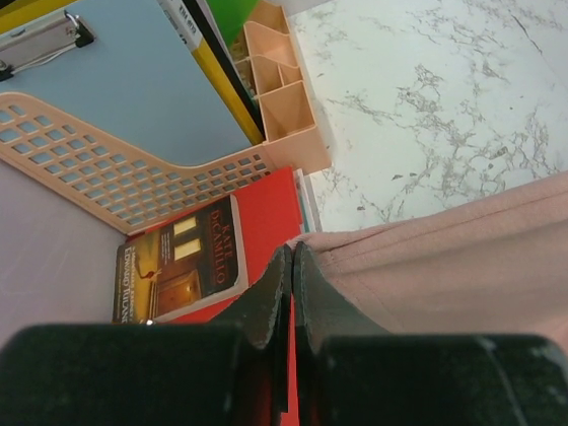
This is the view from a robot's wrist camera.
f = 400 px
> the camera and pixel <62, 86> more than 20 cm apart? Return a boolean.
True
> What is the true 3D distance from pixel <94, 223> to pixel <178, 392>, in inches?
22.5
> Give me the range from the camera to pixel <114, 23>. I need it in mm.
323
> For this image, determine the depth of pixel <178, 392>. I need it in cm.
3.2
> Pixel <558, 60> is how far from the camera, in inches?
20.0
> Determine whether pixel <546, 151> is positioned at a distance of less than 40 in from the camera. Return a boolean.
True
